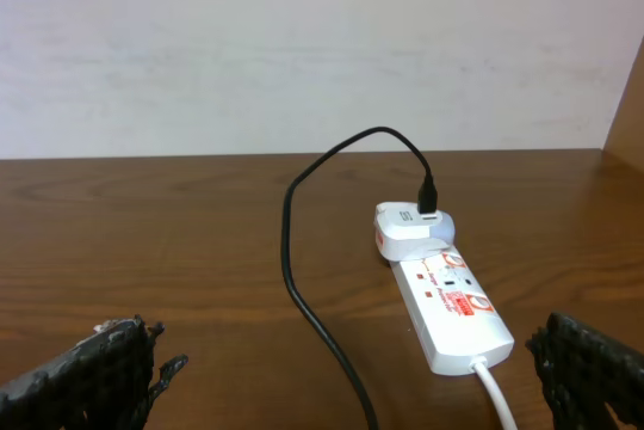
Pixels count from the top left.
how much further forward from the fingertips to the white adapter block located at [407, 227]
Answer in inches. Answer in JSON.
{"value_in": 9.3}
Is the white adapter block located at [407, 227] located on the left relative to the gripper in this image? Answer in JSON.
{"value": false}
